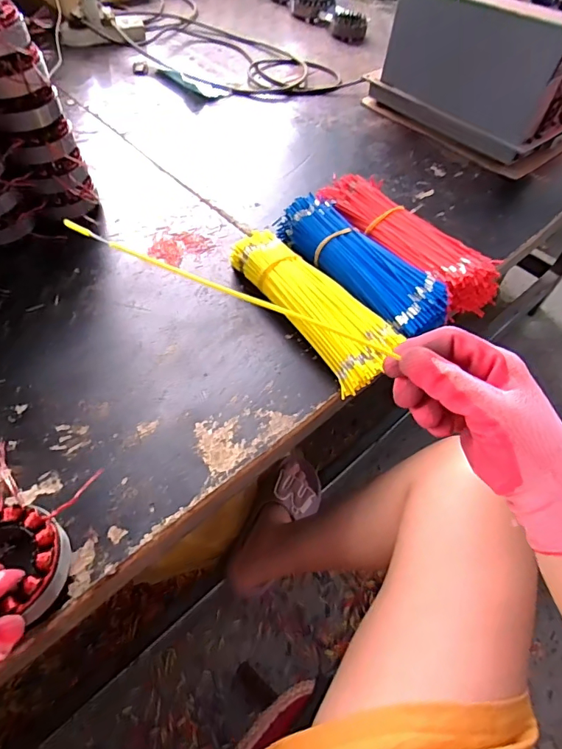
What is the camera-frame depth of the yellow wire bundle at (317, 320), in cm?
52.7
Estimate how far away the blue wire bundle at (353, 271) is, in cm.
56.1
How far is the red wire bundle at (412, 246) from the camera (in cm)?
60.9
